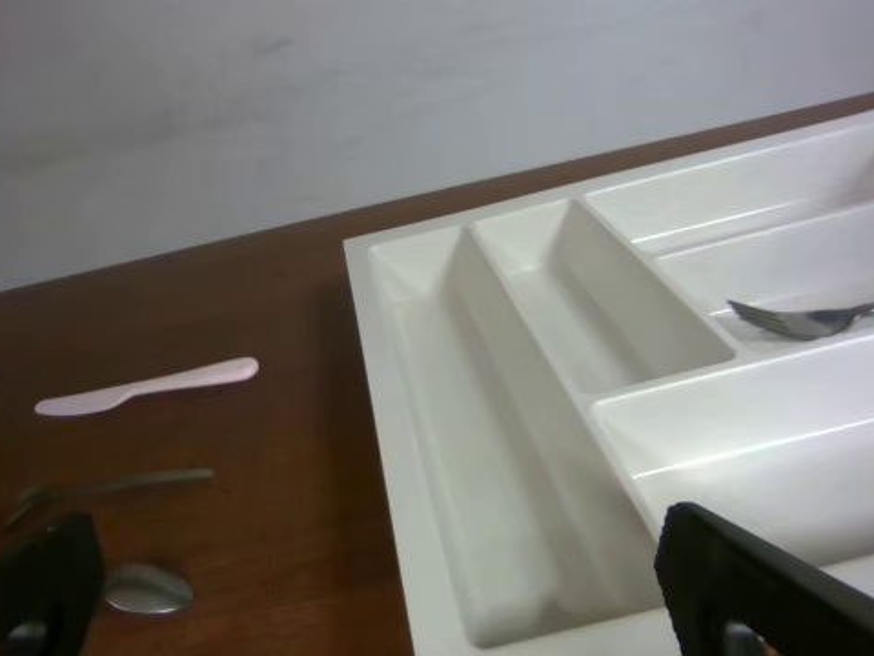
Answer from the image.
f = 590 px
left or right from the gripper to the shiny metal utensil at (752, 316):
right
wrist-cam vertical offset from the gripper axis to the spoon at (146, 591) (centimetres):
down 16
the spoon at (146, 591) L/R of the fingertips:
left
the spoon at (146, 591) camera depth (centimetres):
28
